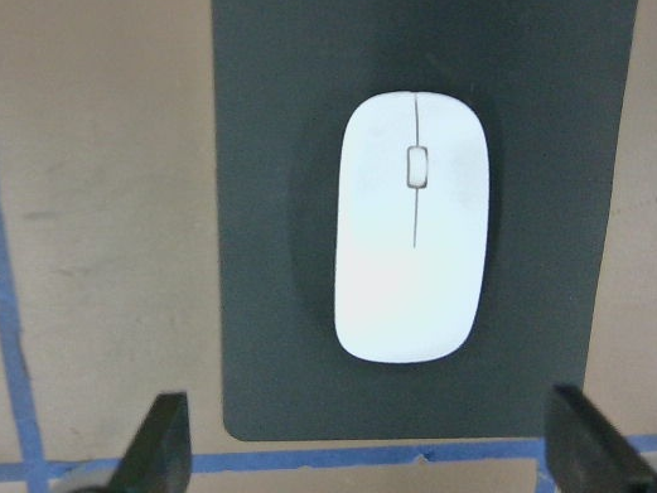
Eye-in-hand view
Input: How far must the end effector move forward until its tips are level with the mouse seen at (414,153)?
A: 3.1 cm
B: 6.4 cm
Output: B
Input: Does the mouse appear on the right-hand side relative to the gripper?
A: No
B: Yes
Output: B
Input: how far is the mouse off the gripper line vertically in the hand cam
A: 6.5 cm up
B: 6.5 cm down
Output: A
